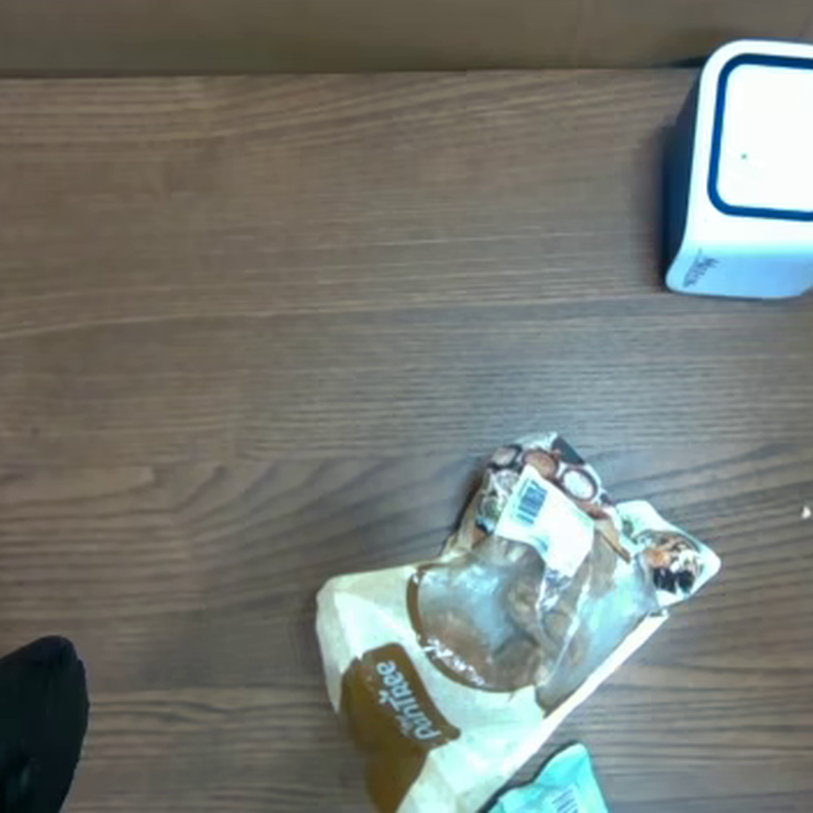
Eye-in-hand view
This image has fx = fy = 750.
The true length of the white label at (541, 520), not its pixel size, is 5 cm.
The white label at (541, 520) has a width of 3 cm.
Between the pale green packet at (571, 788) and the white label at (541, 520), the distance is 14 cm.
